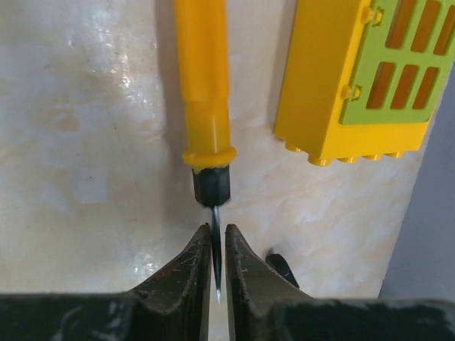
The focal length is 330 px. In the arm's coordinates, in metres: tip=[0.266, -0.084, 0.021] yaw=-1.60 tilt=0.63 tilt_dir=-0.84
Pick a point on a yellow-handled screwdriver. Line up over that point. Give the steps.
Yellow-handled screwdriver: pixel (199, 14)
Where the gripper would land: (209, 218)
Gap right in the image ~ -0.013 m
Gap up in the image ~ 0.087 m
Image right, in the arm's axes = (cos(yaw), sin(yaw)) = (cos(-1.60), sin(-1.60)) = (-0.029, -1.000)
Image up, in the arm's axes = (-sin(yaw), cos(yaw)) = (1.000, -0.029)
Move = gap right * image right + gap up * image up = -0.013 * (-0.029, -1.000) + 0.087 * (1.000, -0.029) = (0.087, 0.010) m
Target = tip + move = (0.266, -0.084) + (0.087, 0.010) = (0.353, -0.074) m
Distance to move = sqrt(0.087**2 + 0.010**2) = 0.088 m
Lined up already (within 0.02 m)? 0.088 >= 0.02, so no
